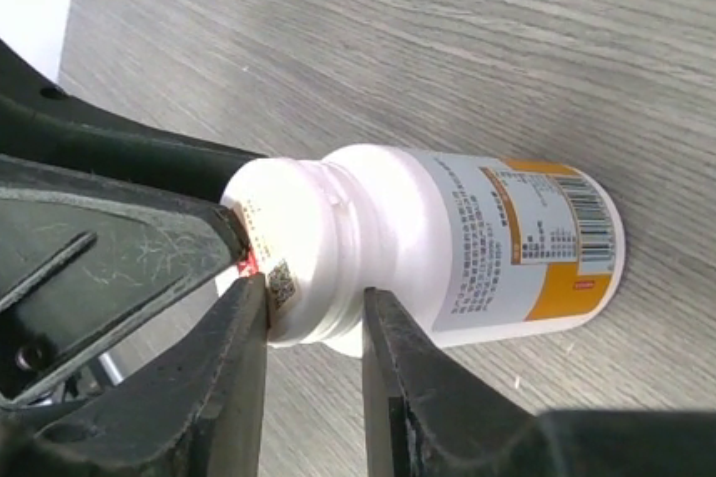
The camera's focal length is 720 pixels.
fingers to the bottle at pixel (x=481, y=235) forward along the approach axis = 0.7in
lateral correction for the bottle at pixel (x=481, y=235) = right
